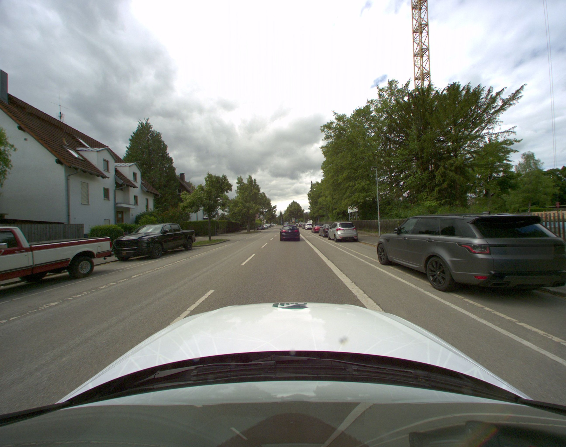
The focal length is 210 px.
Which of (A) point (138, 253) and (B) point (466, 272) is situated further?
(A) point (138, 253)

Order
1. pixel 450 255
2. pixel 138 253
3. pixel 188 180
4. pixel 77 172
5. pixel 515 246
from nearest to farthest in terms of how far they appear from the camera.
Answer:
pixel 515 246
pixel 450 255
pixel 138 253
pixel 77 172
pixel 188 180

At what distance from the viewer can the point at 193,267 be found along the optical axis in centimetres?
789

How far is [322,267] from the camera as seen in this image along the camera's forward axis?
7.27 metres

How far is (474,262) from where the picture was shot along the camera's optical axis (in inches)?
156

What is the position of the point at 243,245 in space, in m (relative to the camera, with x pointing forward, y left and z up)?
(15.83, 3.27, -1.72)

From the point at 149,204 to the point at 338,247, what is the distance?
919 inches

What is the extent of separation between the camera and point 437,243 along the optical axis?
15.6 feet

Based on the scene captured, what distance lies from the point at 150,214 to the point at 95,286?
18209 mm

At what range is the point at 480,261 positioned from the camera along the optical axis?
12.8 feet

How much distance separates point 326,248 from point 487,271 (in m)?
8.79

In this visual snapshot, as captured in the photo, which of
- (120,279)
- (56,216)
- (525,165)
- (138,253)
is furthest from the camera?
(525,165)

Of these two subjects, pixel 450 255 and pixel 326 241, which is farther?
pixel 326 241

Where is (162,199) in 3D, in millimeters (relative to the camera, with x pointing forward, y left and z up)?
(31701, 18665, 3380)

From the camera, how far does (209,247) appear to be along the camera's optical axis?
16.1 m

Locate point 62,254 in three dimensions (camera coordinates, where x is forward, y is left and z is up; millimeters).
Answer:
(6648, 7058, -995)

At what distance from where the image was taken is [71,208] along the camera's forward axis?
14.7 m

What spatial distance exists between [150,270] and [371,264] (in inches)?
318

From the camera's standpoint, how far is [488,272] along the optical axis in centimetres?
387

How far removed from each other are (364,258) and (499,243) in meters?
5.20

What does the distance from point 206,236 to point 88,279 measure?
75.7 ft

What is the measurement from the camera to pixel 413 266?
5.69m

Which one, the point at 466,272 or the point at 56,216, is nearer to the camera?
the point at 466,272
